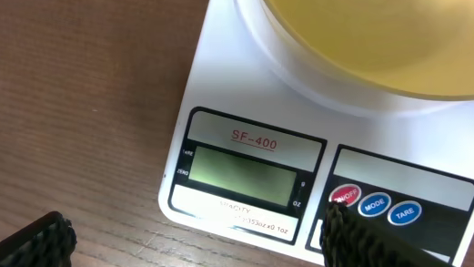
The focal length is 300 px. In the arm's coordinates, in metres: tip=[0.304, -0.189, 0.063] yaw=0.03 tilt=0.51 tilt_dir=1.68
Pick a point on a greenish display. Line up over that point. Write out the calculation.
Greenish display: pixel (244, 173)
Going straight down, the gripper lands at: (198, 195)
Gap right in the picture ~ 0.023 m
Gap up in the picture ~ 0.012 m
Picture right, in the arm's axes = (cos(yaw), sin(yaw)) = (cos(0.03), sin(0.03)) = (1.000, 0.030)
Picture up, in the arm's axes = (-sin(yaw), cos(yaw)) = (-0.030, 1.000)
Move = gap right * picture right + gap up * picture up = 0.023 * (1.000, 0.030) + 0.012 * (-0.030, 1.000) = (0.023, 0.013) m
Target = tip + move = (0.304, -0.189) + (0.023, 0.013) = (0.327, -0.176) m
Distance to move = sqrt(0.023**2 + 0.013**2) = 0.026 m
Lined up before moving (within 0.02 m)? 0.026 >= 0.02, so no
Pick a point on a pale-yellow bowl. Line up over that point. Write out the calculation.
Pale-yellow bowl: pixel (358, 22)
Going straight down, the gripper lands at: (198, 195)
Gap right in the picture ~ 0.069 m
Gap up in the picture ~ 0.082 m
Picture right, in the arm's axes = (cos(yaw), sin(yaw)) = (cos(0.03), sin(0.03)) = (1.000, 0.030)
Picture up, in the arm's axes = (-sin(yaw), cos(yaw)) = (-0.030, 1.000)
Move = gap right * picture right + gap up * picture up = 0.069 * (1.000, 0.030) + 0.082 * (-0.030, 1.000) = (0.067, 0.084) m
Target = tip + move = (0.304, -0.189) + (0.067, 0.084) = (0.371, -0.105) m
Distance to move = sqrt(0.067**2 + 0.084**2) = 0.107 m
Lined up before moving (within 0.02 m)? 0.107 >= 0.02, so no
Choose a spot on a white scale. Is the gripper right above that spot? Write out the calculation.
White scale: pixel (220, 96)
Going straight down, the gripper lands at: (198, 195)
Gap right in the picture ~ 0.011 m
Gap up in the picture ~ 0.051 m
Picture right, in the arm's axes = (cos(yaw), sin(yaw)) = (cos(0.03), sin(0.03)) = (1.000, 0.030)
Picture up, in the arm's axes = (-sin(yaw), cos(yaw)) = (-0.030, 1.000)
Move = gap right * picture right + gap up * picture up = 0.011 * (1.000, 0.030) + 0.051 * (-0.030, 1.000) = (0.009, 0.051) m
Target = tip + move = (0.304, -0.189) + (0.009, 0.051) = (0.313, -0.138) m
Distance to move = sqrt(0.009**2 + 0.051**2) = 0.052 m
Lined up (within 0.02 m)? 0.052 >= 0.02, so no
